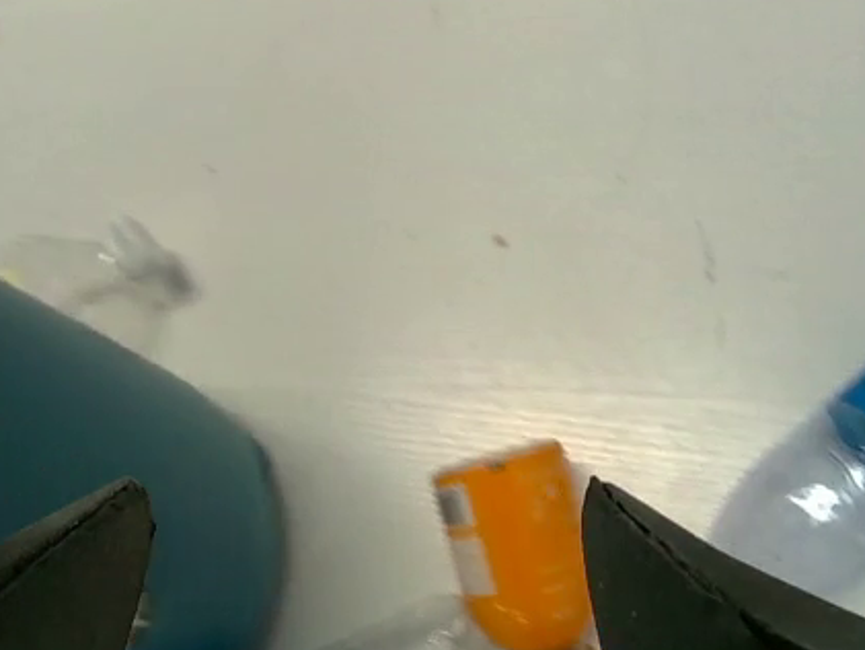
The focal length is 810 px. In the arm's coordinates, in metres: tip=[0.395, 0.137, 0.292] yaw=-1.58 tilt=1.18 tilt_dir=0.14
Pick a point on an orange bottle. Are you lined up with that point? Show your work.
Orange bottle: at (524, 554)
Spot straight below the gripper: (549, 576)
Error right in the picture ≈ -0.010 m
Error up in the picture ≈ 0.009 m
Picture right, in the arm's axes = (cos(yaw), sin(yaw)) = (cos(-1.58), sin(-1.58)) = (-0.009, -1.000)
Picture up, in the arm's axes = (-sin(yaw), cos(yaw)) = (1.000, -0.009)
Move = error right × picture right + error up × picture up = -0.010 × (-0.009, -1.000) + 0.009 × (1.000, -0.009) = (0.009, 0.010) m
New position = tip + move = (0.395, 0.137) + (0.009, 0.010) = (0.404, 0.147) m
Distance to move = √(0.009² + 0.010²) = 0.013 m
Lined up (within 0.02 m)? 0.013 < 0.02, so yes
